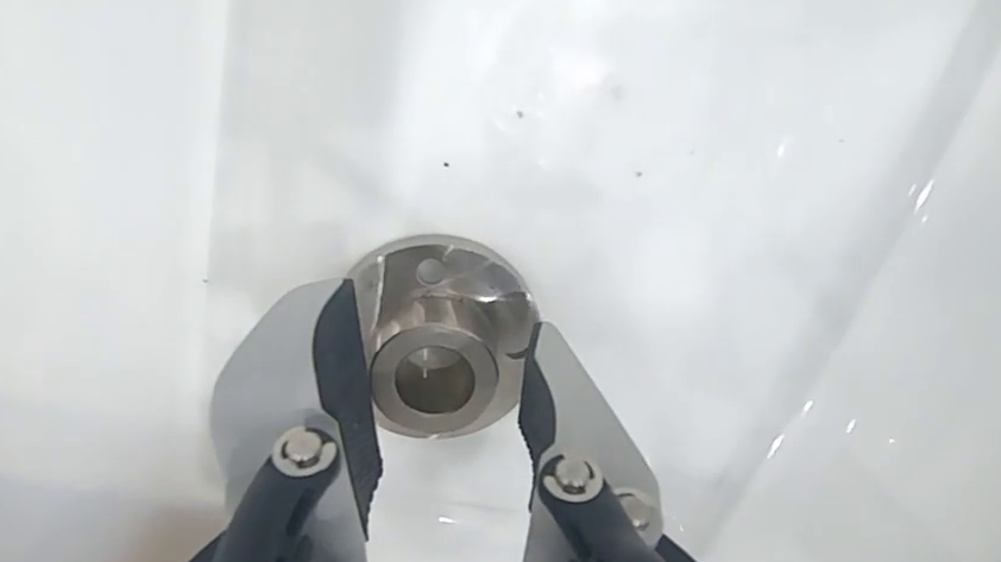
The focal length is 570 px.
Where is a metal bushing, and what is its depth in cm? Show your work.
Pixel: (447, 317)
Endpoints: (432, 236), (469, 431)
Apparent span = √((469 − 432)² + (431 − 236)²) = 198 px
Physical span ≈ 5.0 cm
Depth = focal length × physical span / apparent span = 570 × 5.0 / 198 = 14.4 cm
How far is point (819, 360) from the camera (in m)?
0.162
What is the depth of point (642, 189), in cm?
14.0
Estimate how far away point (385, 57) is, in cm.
12.6
